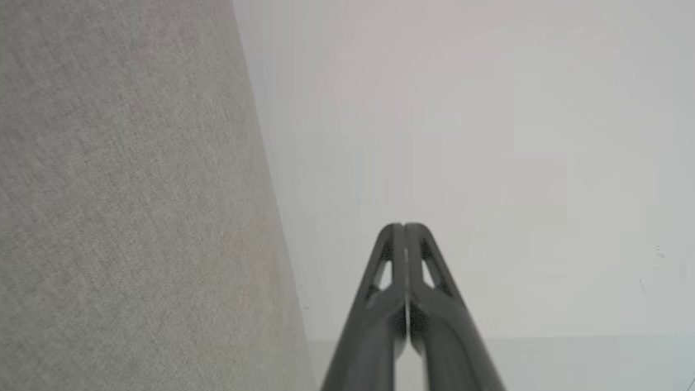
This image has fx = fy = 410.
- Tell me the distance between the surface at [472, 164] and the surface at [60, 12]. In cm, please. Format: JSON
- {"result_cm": 50.2}
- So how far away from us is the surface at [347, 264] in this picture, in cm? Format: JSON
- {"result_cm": 73.2}
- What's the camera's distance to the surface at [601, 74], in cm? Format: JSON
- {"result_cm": 47.9}
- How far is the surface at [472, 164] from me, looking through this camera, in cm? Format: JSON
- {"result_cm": 58.0}
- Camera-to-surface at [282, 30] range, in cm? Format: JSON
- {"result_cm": 53.0}
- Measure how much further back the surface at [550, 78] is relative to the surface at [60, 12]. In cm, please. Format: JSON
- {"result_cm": 31.2}
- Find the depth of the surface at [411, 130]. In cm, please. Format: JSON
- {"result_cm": 56.9}
